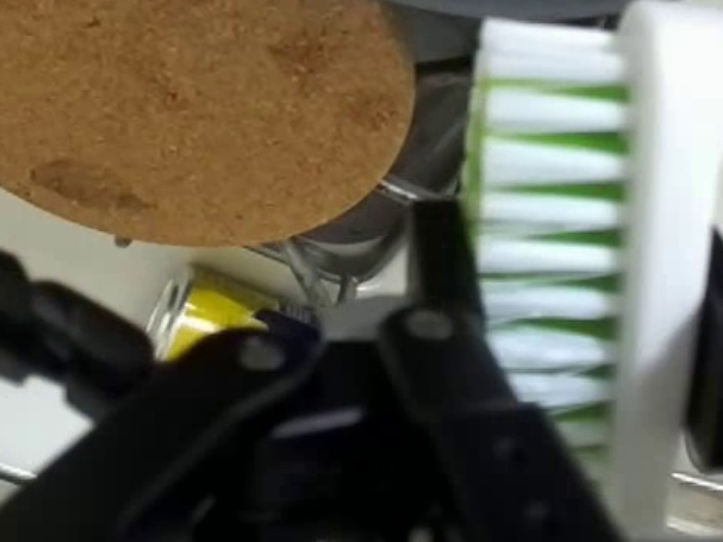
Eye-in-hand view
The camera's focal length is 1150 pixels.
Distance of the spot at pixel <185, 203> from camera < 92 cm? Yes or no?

yes

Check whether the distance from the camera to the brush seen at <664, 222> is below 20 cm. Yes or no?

yes

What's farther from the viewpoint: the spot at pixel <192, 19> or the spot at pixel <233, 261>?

the spot at pixel <233, 261>

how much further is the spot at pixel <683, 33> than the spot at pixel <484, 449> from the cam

4.3 cm

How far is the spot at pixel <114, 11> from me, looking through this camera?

34.2 cm

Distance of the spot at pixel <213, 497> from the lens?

10.8 cm

